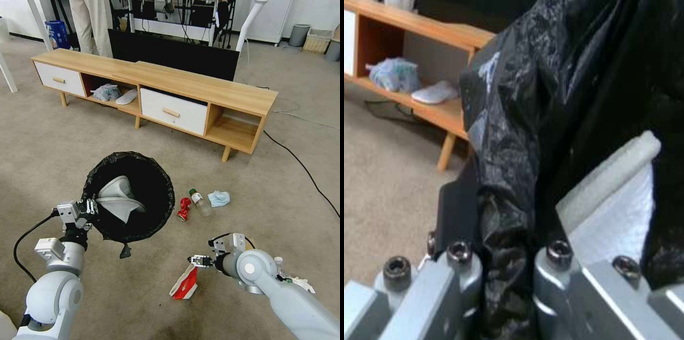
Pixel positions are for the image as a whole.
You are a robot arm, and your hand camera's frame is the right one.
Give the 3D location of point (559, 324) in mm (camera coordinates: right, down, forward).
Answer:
(13, 34, 93)

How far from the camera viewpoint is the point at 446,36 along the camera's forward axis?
1006 millimetres

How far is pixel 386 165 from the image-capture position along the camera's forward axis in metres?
1.07

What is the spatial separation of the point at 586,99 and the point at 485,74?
0.06 m

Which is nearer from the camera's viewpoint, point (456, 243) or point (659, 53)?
point (456, 243)

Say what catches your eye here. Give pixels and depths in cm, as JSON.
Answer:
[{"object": "trash bin", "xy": [633, 46], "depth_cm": 17.0}]

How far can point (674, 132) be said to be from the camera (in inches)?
7.97

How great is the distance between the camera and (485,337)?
0.09m

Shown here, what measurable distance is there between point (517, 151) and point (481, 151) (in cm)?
1.3

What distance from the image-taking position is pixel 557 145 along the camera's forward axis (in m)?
0.15

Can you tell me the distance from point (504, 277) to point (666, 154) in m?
0.15

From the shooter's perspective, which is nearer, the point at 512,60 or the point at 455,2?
the point at 512,60

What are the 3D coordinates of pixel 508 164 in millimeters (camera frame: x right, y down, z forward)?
(-2, -1, 107)

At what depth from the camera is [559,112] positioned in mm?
137

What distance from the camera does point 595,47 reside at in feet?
0.50

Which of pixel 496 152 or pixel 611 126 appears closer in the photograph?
pixel 496 152

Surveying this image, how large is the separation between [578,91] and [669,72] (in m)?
0.07

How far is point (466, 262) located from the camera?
9.0 centimetres
